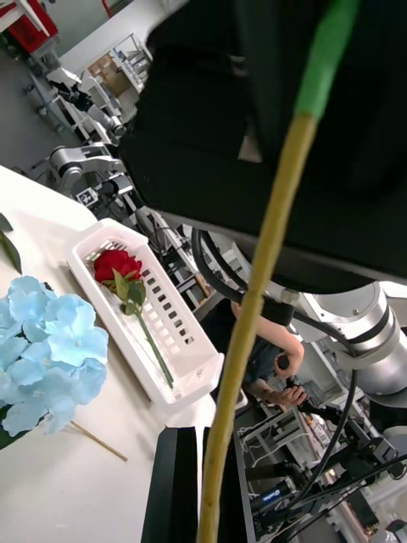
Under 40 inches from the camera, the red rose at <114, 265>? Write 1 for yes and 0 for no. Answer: 1
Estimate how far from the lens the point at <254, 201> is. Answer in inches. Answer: about 3.3 inches
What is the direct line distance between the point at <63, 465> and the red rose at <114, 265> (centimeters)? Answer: about 40.1 centimeters
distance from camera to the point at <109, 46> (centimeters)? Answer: about 576.9 centimeters
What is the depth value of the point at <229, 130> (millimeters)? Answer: about 90 millimeters
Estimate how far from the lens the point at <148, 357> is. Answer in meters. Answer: about 0.698 meters
